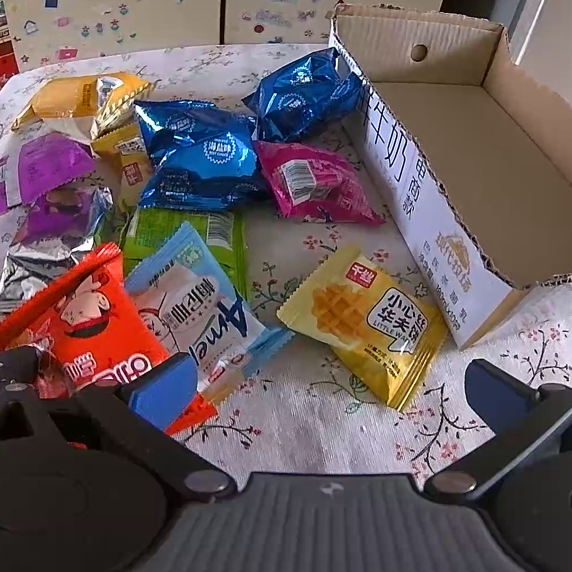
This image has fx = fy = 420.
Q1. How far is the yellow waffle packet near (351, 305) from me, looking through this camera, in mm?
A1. The yellow waffle packet near (351, 305) sits 225 mm from the camera.

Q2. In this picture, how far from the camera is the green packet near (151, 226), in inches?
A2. The distance from the camera to the green packet near (151, 226) is 9.2 in.

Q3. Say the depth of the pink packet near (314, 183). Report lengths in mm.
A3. Measured from the camera, the pink packet near (314, 183) is 245 mm away.

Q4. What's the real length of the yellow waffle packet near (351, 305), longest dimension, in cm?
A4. Tip to tip, the yellow waffle packet near (351, 305) measures about 8.2 cm.

